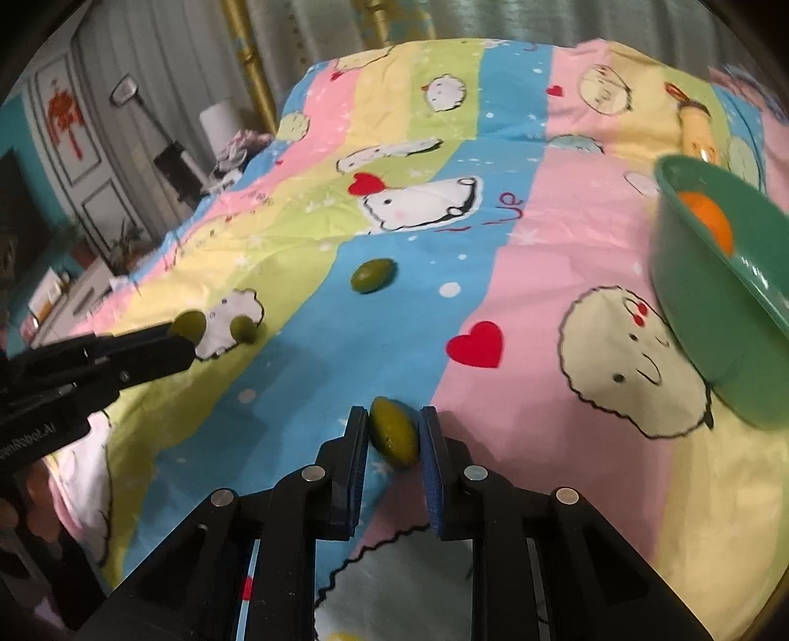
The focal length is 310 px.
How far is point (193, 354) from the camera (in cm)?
12.6
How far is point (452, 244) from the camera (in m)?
0.200
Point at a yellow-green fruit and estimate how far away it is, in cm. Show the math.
Position in the image: (393, 432)
Edges: (393, 402), (395, 467)
Size in the image = sqrt((395 - 393)^2 + (467 - 402)^2) = 65 px
True size: about 2.6 cm
Depth = focal length * true size / size in the image = 310 * 2.6 / 65 = 12.4 cm
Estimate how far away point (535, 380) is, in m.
0.129
